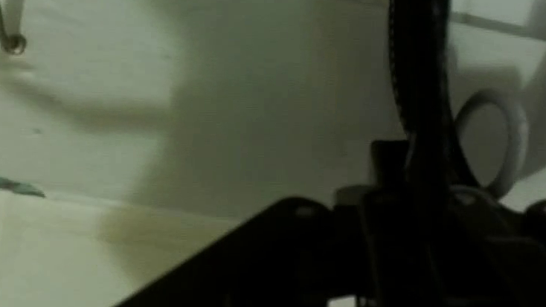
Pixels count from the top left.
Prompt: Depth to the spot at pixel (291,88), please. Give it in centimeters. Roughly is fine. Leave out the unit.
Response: 20

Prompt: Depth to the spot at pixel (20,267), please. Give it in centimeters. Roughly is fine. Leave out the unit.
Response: 19

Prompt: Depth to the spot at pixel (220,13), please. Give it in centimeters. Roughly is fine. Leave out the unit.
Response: 20

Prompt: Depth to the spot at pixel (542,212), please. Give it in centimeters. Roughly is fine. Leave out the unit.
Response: 12

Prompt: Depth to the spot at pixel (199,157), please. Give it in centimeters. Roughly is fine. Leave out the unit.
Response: 19

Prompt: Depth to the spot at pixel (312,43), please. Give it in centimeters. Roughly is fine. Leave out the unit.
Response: 20

